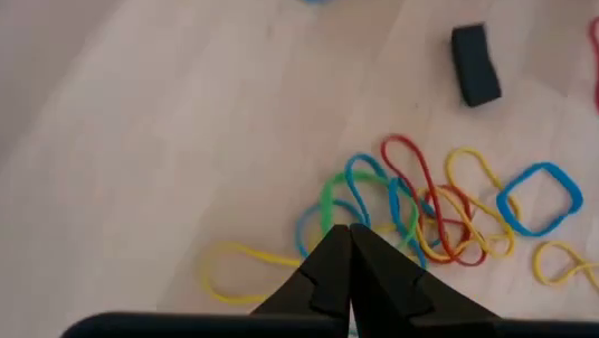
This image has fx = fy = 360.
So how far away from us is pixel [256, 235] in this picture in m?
0.19

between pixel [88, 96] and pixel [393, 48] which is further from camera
pixel [393, 48]

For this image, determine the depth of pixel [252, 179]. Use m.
0.20

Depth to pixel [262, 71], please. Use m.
0.21

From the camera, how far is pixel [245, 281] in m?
0.19

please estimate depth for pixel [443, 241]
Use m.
0.21

